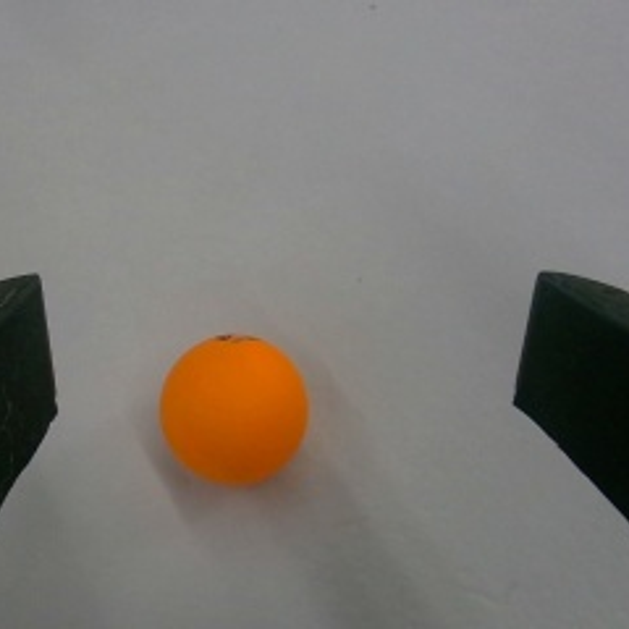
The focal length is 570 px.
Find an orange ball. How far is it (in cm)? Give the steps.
Location: (231, 391)
Endpoints: (234, 336), (234, 483)
Apparent span = 483 - 336 = 147 px
Real span ≈ 3.8 cm
Distance = focal length * real span / apparent span = 570 * 3.8 / 147 = 14.7 cm
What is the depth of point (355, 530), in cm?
15.8
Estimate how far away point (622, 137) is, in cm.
22.7
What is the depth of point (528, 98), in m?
0.237
